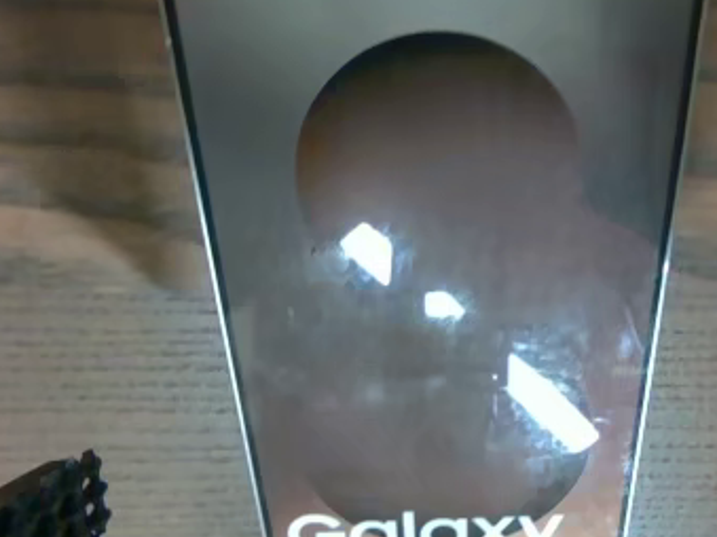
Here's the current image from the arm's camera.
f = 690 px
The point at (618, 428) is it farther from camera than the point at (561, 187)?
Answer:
Yes
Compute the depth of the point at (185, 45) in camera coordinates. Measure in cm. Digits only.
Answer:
10.2
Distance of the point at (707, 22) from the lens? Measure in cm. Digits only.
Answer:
10.4
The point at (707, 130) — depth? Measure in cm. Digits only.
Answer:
11.2
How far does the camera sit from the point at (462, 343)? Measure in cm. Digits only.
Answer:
12.4
